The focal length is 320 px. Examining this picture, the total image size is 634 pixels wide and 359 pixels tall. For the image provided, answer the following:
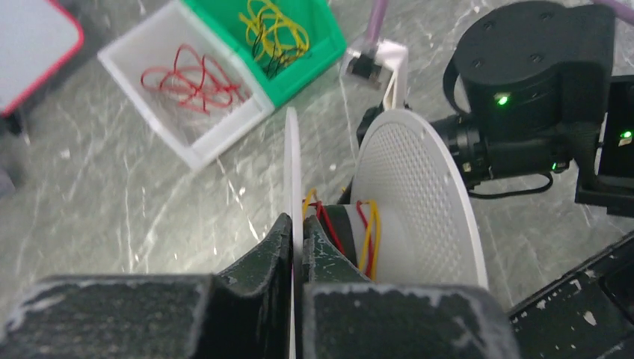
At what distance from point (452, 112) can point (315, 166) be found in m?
0.18

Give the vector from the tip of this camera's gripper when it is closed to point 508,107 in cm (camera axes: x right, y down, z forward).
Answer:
(11.3, -5.9, 3.0)

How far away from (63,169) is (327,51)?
15.05 inches

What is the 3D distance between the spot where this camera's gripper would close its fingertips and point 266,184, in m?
0.25

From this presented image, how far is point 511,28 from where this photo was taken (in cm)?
17.6

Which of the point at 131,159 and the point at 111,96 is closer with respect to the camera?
the point at 131,159

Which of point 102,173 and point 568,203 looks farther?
point 102,173

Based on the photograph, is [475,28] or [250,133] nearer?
[475,28]

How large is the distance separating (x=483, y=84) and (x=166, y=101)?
387 millimetres

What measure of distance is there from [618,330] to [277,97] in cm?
41.6

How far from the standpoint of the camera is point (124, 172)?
0.41 metres

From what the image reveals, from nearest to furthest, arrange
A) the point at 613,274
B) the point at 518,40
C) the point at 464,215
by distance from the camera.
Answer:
the point at 464,215
the point at 518,40
the point at 613,274

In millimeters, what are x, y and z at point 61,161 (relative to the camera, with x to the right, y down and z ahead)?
(-344, -26, 432)

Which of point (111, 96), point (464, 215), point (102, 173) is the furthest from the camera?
point (111, 96)

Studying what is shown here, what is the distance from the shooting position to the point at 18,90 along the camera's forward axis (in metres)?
0.43

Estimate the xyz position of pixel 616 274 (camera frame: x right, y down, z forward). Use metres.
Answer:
(0.291, 0.090, 0.310)

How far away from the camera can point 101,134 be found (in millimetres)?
439

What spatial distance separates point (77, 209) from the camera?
406mm

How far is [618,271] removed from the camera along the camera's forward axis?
0.31m

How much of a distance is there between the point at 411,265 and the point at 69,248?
16.31 inches

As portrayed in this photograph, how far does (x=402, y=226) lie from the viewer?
194 mm

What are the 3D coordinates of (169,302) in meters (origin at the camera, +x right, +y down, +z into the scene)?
(-0.015, 0.012, 0.033)

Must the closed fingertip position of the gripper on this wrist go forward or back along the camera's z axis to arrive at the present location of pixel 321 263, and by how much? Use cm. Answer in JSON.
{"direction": "back", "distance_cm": 6.2}

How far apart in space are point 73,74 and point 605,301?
2.371 ft

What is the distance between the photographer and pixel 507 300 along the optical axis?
0.32 meters

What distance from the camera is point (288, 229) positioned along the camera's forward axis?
119mm

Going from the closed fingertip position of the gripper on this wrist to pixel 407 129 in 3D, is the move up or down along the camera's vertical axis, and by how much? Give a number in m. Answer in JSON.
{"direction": "up", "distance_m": 0.047}
